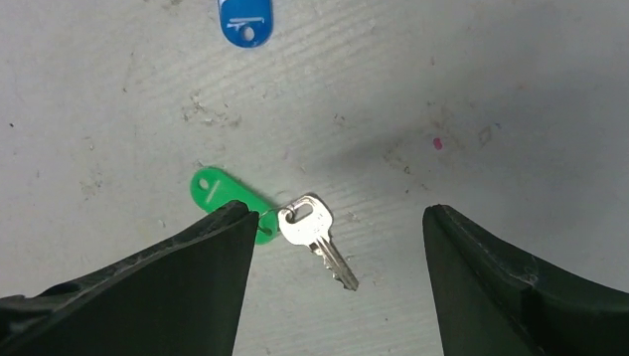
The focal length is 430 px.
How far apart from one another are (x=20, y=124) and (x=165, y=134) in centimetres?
8.0

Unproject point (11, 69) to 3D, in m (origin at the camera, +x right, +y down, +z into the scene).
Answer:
(-0.149, -0.054, 0.220)

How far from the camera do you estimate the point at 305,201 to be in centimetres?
20.7

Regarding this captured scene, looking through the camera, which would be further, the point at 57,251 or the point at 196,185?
the point at 57,251

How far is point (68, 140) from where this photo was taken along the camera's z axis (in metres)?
0.23

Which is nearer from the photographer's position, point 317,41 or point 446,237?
point 446,237

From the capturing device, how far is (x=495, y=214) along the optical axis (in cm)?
19.0

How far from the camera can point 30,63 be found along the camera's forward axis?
0.711ft

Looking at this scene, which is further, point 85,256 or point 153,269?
point 85,256

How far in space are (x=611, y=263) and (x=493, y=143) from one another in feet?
0.25

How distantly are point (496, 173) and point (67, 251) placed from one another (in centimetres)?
22.6

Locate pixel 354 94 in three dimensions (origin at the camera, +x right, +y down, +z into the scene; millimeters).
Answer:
(18, -37, 188)

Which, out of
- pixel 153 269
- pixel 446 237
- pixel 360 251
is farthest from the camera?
pixel 360 251

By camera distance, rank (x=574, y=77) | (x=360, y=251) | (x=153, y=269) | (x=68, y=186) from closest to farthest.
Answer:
(x=153, y=269) < (x=574, y=77) < (x=360, y=251) < (x=68, y=186)

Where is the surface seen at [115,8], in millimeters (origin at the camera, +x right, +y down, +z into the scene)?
(-91, -78, 199)

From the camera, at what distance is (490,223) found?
0.19 meters

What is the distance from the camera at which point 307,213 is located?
0.21 m

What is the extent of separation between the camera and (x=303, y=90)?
0.19 meters

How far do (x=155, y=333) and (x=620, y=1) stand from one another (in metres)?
0.19

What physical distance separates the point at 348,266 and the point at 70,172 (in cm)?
15.0

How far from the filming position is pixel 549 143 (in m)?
0.18

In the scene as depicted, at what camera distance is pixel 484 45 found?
6.70 inches

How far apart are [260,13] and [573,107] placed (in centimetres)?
13.8
